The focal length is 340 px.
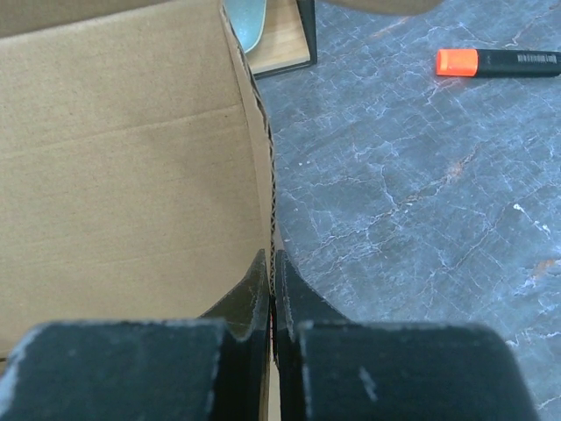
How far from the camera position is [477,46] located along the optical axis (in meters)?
0.33

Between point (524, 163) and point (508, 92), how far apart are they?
0.239 feet

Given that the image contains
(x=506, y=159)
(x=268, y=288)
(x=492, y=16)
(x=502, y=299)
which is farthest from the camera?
(x=492, y=16)

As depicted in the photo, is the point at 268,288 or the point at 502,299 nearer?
the point at 268,288

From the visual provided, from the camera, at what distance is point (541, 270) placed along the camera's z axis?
0.26m

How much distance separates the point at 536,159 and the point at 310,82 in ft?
0.70

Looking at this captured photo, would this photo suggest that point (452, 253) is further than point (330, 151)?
No

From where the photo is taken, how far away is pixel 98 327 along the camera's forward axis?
34 millimetres

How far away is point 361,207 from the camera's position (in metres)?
0.30

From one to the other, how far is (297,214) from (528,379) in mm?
207

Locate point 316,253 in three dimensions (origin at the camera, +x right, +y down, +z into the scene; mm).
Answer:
(31, 36, 289)

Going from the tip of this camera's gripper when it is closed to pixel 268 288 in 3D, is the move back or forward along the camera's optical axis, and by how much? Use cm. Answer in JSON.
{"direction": "back", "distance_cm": 4.7}

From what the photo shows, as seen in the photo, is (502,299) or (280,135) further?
(280,135)

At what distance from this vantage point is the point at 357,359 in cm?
3.2

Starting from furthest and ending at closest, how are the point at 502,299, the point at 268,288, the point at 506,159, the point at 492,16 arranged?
the point at 492,16, the point at 506,159, the point at 502,299, the point at 268,288

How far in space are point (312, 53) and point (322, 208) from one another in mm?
159

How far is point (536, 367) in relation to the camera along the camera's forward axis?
9.47 inches

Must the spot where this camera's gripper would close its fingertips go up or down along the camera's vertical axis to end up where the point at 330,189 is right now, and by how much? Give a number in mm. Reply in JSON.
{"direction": "up", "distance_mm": 40}

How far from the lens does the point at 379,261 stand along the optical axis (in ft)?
0.92

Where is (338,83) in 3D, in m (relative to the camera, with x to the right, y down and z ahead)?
(0.060, -0.128, 0.342)

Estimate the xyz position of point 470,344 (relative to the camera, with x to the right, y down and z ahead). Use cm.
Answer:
(1.8, 1.3, 3.2)

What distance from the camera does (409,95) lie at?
0.33m

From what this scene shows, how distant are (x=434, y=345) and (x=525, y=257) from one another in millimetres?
294

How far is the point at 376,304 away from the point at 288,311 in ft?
0.68

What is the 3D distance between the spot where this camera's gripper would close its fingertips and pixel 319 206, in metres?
0.16

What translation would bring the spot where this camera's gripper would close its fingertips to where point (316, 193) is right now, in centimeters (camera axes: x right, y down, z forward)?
(3.5, -3.7, 15.8)

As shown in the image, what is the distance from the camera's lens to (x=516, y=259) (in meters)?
0.27
